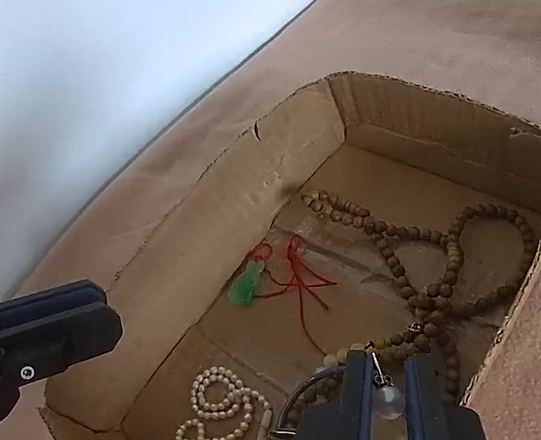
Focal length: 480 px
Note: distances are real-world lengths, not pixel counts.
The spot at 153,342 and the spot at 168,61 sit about 27.0 cm from each other.
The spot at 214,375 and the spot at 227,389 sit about 1.1 cm from each other.
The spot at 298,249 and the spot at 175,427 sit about 12.7 cm from each other.
